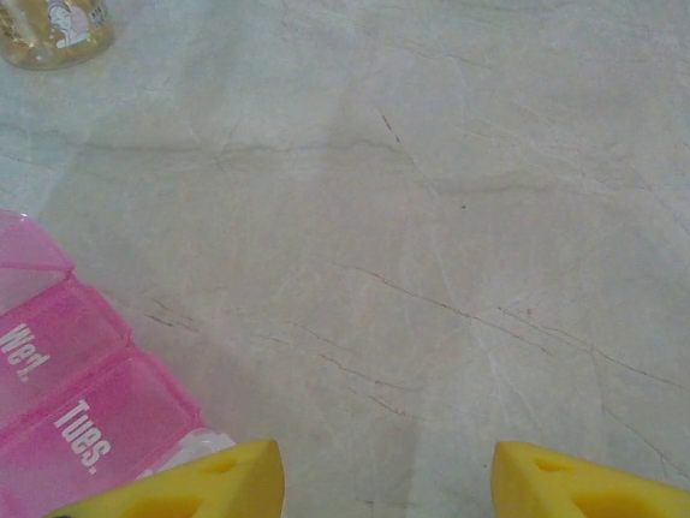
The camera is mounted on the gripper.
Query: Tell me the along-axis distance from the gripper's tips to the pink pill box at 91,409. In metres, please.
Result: 0.010 metres
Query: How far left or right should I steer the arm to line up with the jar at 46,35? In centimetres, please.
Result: left by 14.2 centimetres
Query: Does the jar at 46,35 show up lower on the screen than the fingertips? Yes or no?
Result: no
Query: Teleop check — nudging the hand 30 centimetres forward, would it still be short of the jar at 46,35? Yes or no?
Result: no
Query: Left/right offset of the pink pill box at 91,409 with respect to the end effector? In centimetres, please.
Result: left by 6.3 centimetres
